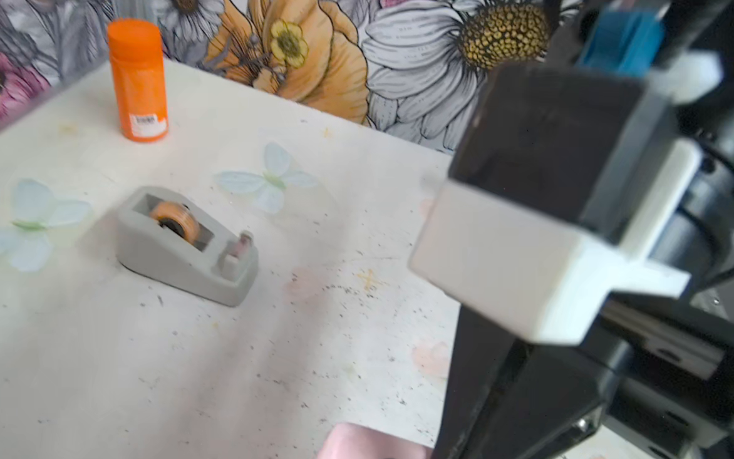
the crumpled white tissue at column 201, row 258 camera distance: Not visible.
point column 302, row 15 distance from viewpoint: 599mm.
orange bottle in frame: 1.
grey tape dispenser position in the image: column 188, row 241
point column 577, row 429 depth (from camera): 151mm.
